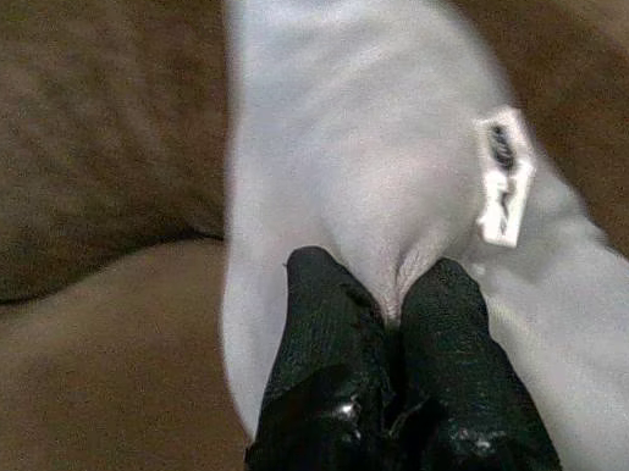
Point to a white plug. Not in this picture.
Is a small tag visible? Yes.
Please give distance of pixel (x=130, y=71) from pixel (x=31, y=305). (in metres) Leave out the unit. 0.319
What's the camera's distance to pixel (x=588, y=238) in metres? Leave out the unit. 0.146
